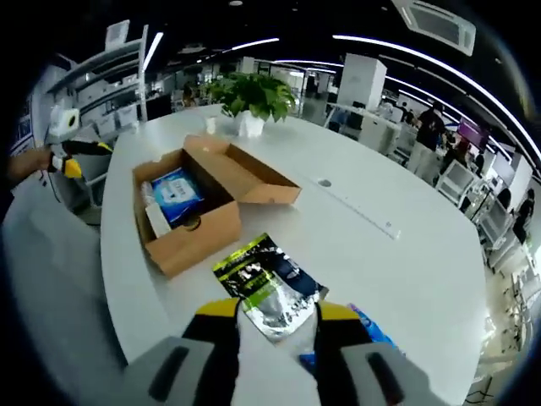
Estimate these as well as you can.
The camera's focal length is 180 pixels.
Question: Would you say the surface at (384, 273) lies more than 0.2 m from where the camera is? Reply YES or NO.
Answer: YES

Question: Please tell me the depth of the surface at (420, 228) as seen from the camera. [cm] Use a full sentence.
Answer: The surface at (420, 228) sits 40.4 cm from the camera.

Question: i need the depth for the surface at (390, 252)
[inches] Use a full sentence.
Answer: The distance from the camera to the surface at (390, 252) is 13.1 in.

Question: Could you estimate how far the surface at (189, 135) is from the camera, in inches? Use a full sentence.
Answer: In camera coordinates, the surface at (189, 135) has a depth of 15.8 in.

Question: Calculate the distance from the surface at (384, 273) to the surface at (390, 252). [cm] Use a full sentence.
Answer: The 3D distance between the surface at (384, 273) and the surface at (390, 252) comes to 6.4 cm.

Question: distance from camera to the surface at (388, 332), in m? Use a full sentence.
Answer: Relative to the camera, the surface at (388, 332) sits at a depth of 0.205 m.

